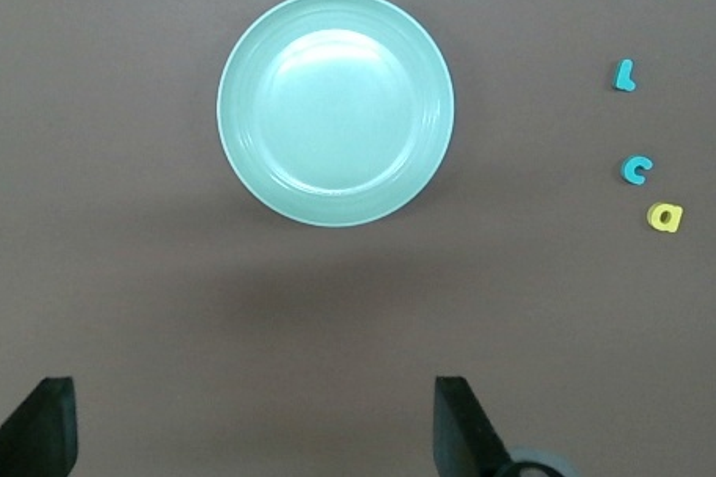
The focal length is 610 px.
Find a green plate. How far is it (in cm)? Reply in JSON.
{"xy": [333, 94], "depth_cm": 52.2}
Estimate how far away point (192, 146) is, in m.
0.538
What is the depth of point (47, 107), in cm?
53.7
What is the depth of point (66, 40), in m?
0.528
